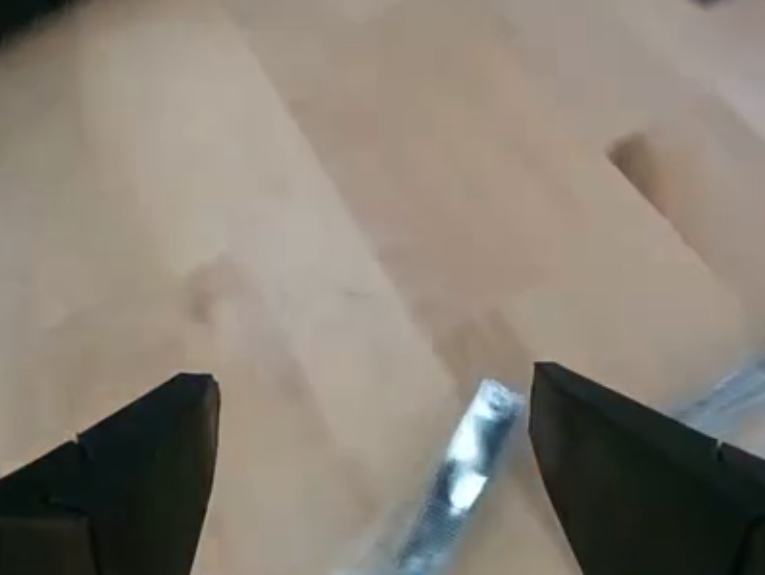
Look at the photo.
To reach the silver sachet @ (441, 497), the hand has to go right.
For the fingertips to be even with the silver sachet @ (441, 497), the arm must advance sixty-eight millimetres.
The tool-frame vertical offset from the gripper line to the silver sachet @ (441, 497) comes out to eighty millimetres down.
